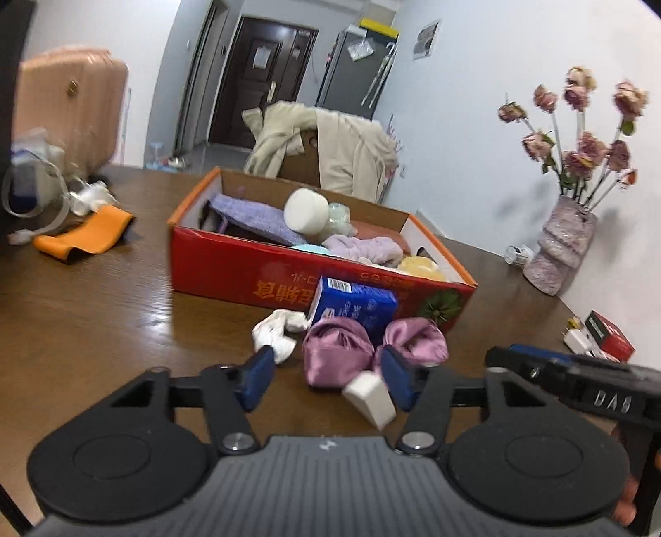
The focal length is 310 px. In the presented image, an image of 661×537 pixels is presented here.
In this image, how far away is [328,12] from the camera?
3.252 meters

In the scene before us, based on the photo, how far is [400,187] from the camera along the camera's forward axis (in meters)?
1.864

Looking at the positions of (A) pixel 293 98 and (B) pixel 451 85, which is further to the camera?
(A) pixel 293 98

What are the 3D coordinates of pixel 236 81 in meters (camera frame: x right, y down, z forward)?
(-1.361, -2.855, 3.742)

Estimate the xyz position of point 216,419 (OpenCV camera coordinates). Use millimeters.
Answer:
(-28, 36, 68)

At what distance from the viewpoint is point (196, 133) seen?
11.841 feet

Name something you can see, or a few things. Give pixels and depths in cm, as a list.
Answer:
- tabletop (103, 322): 21.4 cm
- white wedge (369, 398): 21.3 cm
- red box (247, 269): 27.4 cm

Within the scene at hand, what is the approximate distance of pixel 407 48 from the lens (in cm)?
206.0

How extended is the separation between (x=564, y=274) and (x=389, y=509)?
81.6 centimetres

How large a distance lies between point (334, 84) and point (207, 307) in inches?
114.79

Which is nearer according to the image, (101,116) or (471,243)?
(101,116)

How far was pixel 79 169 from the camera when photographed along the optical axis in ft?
1.166

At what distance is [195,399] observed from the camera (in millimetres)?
90

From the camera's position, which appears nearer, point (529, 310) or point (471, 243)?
point (529, 310)

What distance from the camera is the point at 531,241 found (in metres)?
0.805

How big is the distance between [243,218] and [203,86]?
395.7 cm

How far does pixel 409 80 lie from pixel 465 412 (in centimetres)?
239.6

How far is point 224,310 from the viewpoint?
28.2 cm
